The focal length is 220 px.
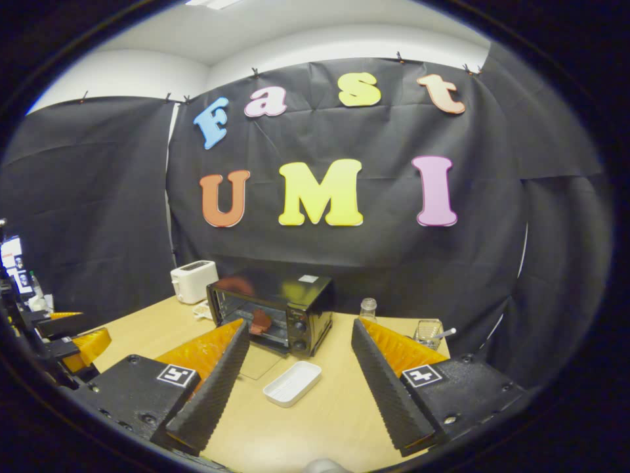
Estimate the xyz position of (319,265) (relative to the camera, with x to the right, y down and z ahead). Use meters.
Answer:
(0.021, 0.134, 0.863)

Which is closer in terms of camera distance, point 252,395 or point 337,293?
point 252,395

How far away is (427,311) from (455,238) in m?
0.358

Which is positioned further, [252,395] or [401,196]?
[401,196]

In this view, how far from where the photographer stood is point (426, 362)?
0.256ft

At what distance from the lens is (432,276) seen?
2.384 ft

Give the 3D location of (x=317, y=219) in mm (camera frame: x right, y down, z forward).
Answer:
(10, -77, 857)

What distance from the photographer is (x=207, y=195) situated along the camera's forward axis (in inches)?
38.61

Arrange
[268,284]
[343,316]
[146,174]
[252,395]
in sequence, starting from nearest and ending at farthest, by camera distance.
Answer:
[252,395] → [268,284] → [343,316] → [146,174]

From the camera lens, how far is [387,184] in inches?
29.60

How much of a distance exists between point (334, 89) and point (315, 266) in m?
0.931

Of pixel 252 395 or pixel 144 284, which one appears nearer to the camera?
pixel 252 395

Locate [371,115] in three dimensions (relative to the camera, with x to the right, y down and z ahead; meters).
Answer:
(0.246, -0.571, 0.729)

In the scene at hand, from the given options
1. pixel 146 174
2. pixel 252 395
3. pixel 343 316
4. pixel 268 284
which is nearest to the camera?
pixel 252 395

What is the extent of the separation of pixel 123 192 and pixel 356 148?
4.013ft

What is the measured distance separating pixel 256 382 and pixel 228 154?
1.085 m

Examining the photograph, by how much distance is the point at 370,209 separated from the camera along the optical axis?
0.783 m

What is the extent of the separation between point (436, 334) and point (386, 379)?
486 millimetres

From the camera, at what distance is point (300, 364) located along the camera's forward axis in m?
0.421

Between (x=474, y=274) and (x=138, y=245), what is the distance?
158.0 centimetres

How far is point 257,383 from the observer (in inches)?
14.33

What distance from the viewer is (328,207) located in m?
0.840

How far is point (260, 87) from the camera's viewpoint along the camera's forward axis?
0.834m
